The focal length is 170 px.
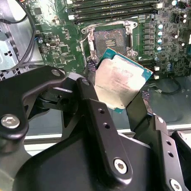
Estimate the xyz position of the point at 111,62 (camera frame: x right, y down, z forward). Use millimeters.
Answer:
(13, -27, 135)

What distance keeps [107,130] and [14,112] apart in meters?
0.041

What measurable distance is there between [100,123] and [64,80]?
4.4cm

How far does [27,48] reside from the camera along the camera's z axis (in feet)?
0.951

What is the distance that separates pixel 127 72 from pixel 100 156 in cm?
8.7

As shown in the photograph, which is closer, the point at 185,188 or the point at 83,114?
the point at 185,188

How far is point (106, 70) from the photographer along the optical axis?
0.138m

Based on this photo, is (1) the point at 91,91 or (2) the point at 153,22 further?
(2) the point at 153,22

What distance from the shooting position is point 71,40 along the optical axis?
12.67 inches

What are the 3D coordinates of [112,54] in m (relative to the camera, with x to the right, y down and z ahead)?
(0.014, -0.034, 0.137)

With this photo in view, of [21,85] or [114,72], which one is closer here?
[21,85]

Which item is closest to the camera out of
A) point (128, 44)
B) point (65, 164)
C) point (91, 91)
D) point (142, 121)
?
point (65, 164)

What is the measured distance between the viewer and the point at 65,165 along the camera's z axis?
6.2 centimetres

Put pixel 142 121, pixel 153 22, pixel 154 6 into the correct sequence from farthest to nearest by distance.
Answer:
1. pixel 153 22
2. pixel 154 6
3. pixel 142 121

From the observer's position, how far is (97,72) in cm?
13.7

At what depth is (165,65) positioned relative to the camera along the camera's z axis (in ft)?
1.109

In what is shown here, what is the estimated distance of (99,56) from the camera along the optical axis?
13.13 inches

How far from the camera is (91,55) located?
1.093ft

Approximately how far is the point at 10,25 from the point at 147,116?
1.062ft

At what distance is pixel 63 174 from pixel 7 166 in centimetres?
2.0

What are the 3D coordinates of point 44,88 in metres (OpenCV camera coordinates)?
(-0.028, -0.004, 0.093)

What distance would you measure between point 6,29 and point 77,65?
0.497 feet

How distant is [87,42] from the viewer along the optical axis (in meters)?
0.322
